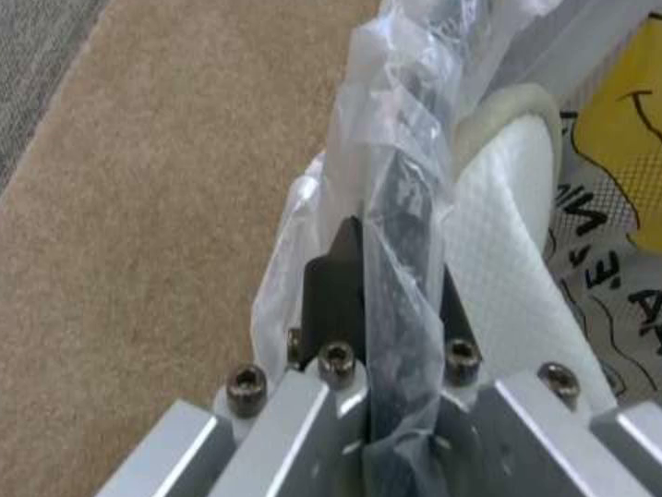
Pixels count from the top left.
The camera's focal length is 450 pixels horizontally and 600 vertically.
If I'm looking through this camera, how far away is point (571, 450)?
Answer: Depth: 7.1 cm.
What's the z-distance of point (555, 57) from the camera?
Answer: Its depth is about 18.3 cm.
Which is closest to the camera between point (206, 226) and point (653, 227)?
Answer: Point (653, 227) is nearer.
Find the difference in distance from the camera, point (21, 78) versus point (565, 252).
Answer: Close to 17.5 cm.
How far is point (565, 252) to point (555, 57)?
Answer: That's roughly 10.0 cm.
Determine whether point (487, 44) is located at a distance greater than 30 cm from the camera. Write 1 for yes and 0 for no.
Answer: 0
